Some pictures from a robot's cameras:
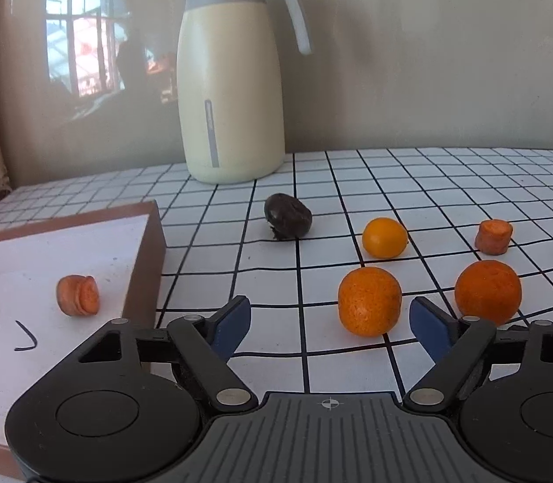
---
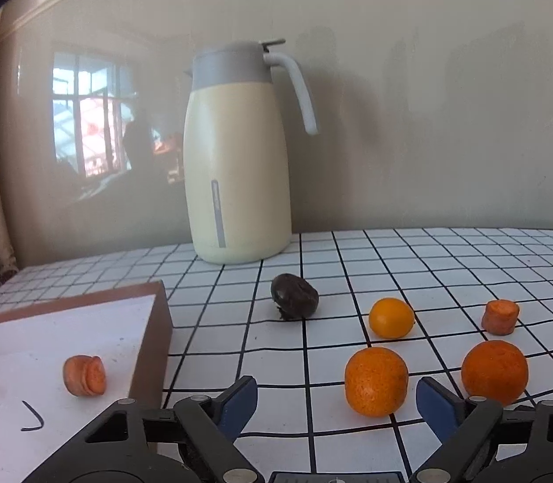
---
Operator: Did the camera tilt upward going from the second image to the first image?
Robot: No
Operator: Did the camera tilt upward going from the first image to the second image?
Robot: Yes
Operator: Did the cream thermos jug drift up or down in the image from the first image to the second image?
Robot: Down
